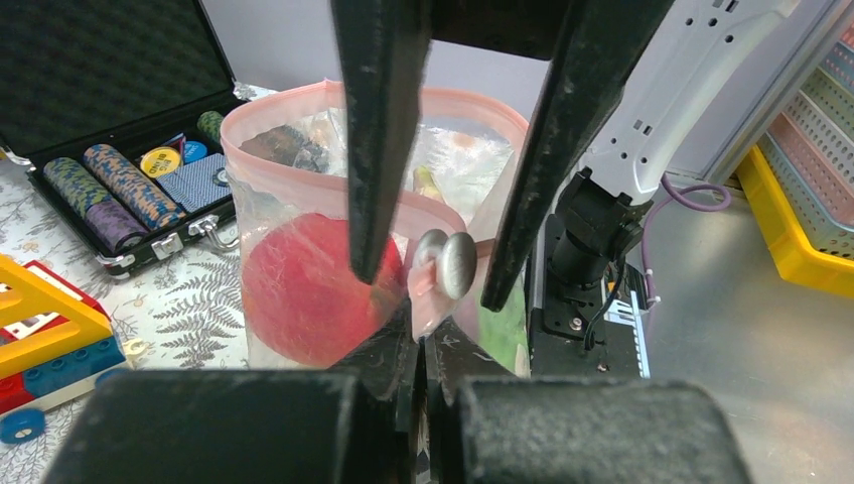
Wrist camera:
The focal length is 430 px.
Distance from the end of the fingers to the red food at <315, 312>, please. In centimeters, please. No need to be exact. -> 5
